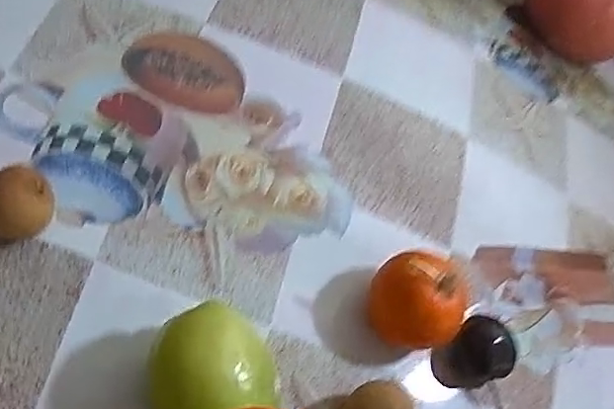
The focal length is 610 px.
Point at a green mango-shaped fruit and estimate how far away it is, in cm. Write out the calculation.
Location: (212, 375)
Endpoints: (145, 388), (267, 345)
Size in pixels = √((267 - 145)² + (388 - 345)²) = 129 px
Real size ≈ 3.8 cm
Depth = focal length × real size / size in pixels = 610 × 3.8 / 129 = 18.0 cm
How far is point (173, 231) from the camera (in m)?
0.215
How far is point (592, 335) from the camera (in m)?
0.256
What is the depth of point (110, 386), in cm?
19.1
